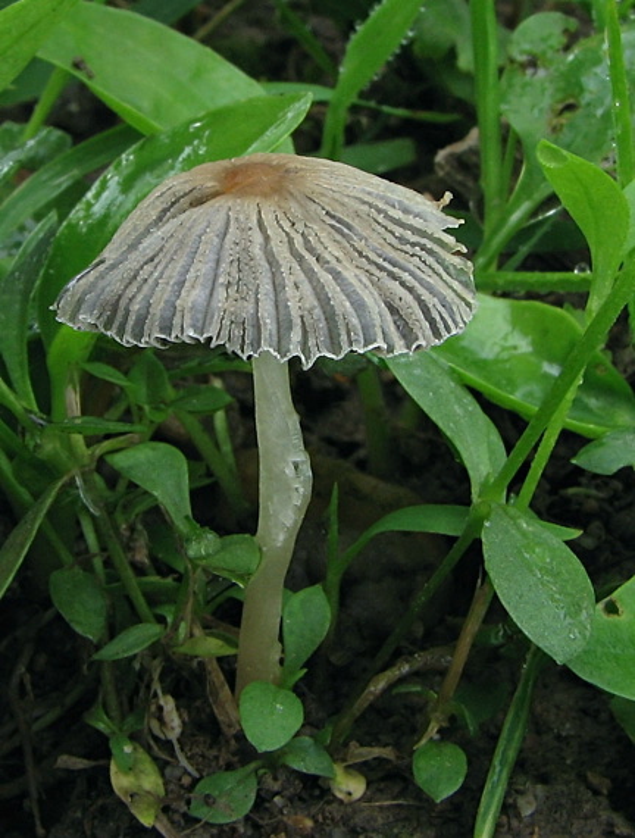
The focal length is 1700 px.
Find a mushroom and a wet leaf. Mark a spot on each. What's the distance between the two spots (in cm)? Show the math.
Mushroom: pixel (280, 308), depth ≈ 14.2 cm
Wet leaf: pixel (538, 582), depth ≈ 15.7 cm
Offset in the image plane ≈ 3.4 cm
Depth offset = 15.7 − 14.2 = 1.5 cm
Straight-line distance = √(offset in the image plane² + depth offset²) = √(3.4² + 1.5²) = 3.7 cm
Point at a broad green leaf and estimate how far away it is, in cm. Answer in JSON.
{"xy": [152, 172], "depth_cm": 18.1}
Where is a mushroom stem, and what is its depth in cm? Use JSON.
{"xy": [272, 519], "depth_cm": 16.8}
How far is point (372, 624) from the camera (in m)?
0.193
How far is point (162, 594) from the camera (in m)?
0.182
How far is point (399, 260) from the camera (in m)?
0.150
